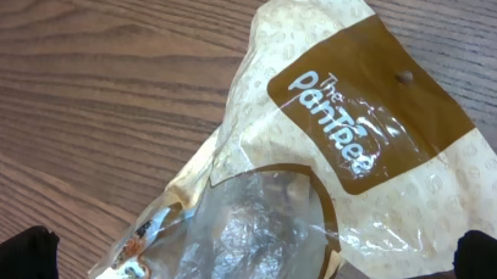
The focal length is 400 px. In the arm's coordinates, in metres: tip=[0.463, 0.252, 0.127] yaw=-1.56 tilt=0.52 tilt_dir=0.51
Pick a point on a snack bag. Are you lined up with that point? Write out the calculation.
Snack bag: at (344, 172)
Going straight down, the gripper lands at: (317, 187)
Error right in the picture ≈ 0.012 m
Error up in the picture ≈ 0.008 m
Picture right, in the arm's axes = (cos(yaw), sin(yaw)) = (cos(-1.56), sin(-1.56)) = (0.011, -1.000)
Picture up, in the arm's axes = (-sin(yaw), cos(yaw)) = (1.000, 0.011)
Move = error right * picture right + error up * picture up = 0.012 * (0.011, -1.000) + 0.008 * (1.000, 0.011) = (0.008, -0.012) m
New position = tip + move = (0.463, 0.252) + (0.008, -0.012) = (0.471, 0.240) m
Length of the move = sqrt(0.008^2 + (-0.012)^2) = 0.014 m
Lined up (within 0.02 m)? 0.014 < 0.02, so yes
